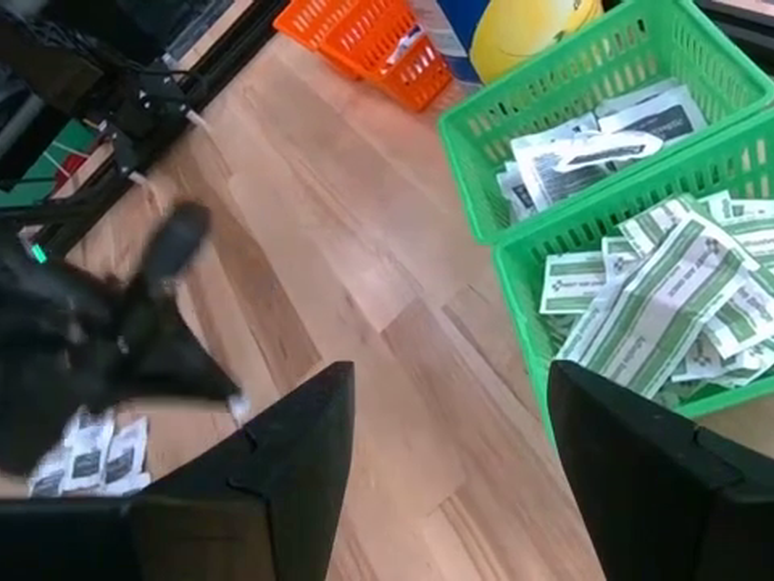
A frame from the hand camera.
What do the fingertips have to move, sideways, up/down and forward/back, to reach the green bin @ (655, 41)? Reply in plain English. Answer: Measured from the fingertips in the gripper frame, the green bin @ (655, 41) lies 5.4 inches to the right, 3.4 inches up and 9.8 inches forward.
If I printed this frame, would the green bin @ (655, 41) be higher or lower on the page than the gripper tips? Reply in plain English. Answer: The green bin @ (655, 41) is higher in the frame.
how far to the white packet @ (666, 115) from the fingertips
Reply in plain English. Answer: The separation between the fingertips and the white packet @ (666, 115) measures 10.1 inches.
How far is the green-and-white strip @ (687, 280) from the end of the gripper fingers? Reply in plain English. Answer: The green-and-white strip @ (687, 280) lies roughly 5.6 inches from the fingertips.
